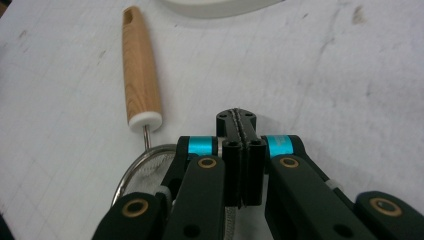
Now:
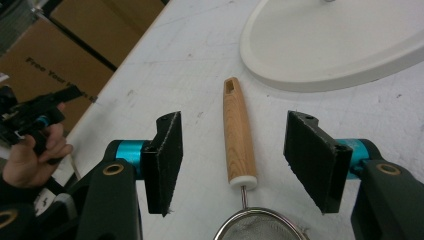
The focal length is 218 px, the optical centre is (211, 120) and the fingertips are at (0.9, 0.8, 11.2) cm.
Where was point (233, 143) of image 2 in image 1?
[131, 78]
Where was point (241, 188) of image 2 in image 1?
[143, 129]
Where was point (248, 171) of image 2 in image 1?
[148, 107]
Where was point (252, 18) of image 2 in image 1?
out of view
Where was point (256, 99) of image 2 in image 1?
[163, 31]
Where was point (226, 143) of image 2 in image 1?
[124, 81]
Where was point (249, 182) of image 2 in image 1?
[151, 119]
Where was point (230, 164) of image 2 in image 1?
[128, 102]
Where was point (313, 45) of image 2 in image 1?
out of view
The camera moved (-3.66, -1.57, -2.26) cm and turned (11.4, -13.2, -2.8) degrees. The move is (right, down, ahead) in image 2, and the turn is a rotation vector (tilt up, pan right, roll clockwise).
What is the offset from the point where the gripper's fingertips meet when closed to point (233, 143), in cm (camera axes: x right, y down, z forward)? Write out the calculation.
Same point in image 1: (131, 78)
Lens distortion: small
Corrected for the turn = (131, 78) rotated by (-11.4, 13.2, 2.8) degrees = (186, 121)
Parallax in x = 186 − 233 = -47 px
Pixels from centre = 186 − 211 = -25 px
Depth = (focal length × move right − pixels from centre × move ahead) ÷ parallax = (218 × (-3.66) − (-25) × (-2.26)) ÷ (-47) = (-797.88 − 56.5) ÷ (-47) = -854.38 ÷ (-47) = 18.2 cm
Right of the camera = (x − centre x) × depth ÷ focal length = (233 − 211) × 18.2 ÷ 218 = 1.8 cm
Down from the camera = (y − centre y) × depth ÷ focal length = (143 − 120) × 18.2 ÷ 218 = 1.9 cm
Offset = (right, down, depth) − fingertips = (1.8, 1.9, 18.2) − (0.9, 0.8, 11.2) = (0.9, 1.1, 7.0) cm
If I closed now, would that point be between the fingertips? no
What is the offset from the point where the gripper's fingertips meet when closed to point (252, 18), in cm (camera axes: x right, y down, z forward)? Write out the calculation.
Same point in image 1: out of view, so can't triangulate
Depth by eye ≈ 27.0 cm
Right of the camera = (x − centre x) × depth ÷ focal length = (252 − 211) × 27.0 ÷ 218 = 5.1 cm
Down from the camera = (y − centre y) × depth ÷ focal length = (18 − 120) × 27.0 ÷ 218 = -12.6 cm
Offset = (right, down, depth) − fingertips = (5.1, -12.6, 27.0) − (0.9, 0.8, 11.2) = (4.2, -13.4, 15.8) cm
If I closed now, would that point be between the fingertips? no
